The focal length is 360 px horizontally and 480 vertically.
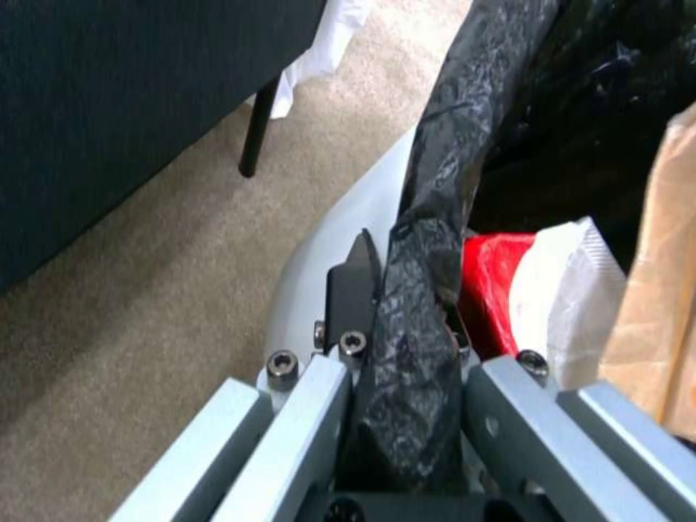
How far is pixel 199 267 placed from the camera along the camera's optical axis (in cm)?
46.6

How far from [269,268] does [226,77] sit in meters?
0.245

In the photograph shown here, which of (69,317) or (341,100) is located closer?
(69,317)

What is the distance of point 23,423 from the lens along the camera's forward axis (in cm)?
33.5

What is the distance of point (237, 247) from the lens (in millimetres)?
501

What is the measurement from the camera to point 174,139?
0.283 meters

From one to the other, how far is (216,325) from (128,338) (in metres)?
0.096

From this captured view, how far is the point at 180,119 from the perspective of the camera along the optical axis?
0.275 m

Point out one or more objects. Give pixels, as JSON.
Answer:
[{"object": "red-and-white packet", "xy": [507, 290]}]

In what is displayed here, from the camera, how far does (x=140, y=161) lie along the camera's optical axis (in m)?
0.258

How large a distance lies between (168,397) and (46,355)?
0.121m

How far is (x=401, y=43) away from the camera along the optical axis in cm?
91.1

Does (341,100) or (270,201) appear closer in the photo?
(270,201)

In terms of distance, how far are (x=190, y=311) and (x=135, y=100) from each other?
25.9cm

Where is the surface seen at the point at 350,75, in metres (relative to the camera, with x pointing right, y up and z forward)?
(0.010, 0.294, 0.765)

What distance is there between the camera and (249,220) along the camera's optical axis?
1.724ft

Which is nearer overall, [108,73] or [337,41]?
[108,73]

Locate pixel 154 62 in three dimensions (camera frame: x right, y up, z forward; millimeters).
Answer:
(-119, 90, 219)
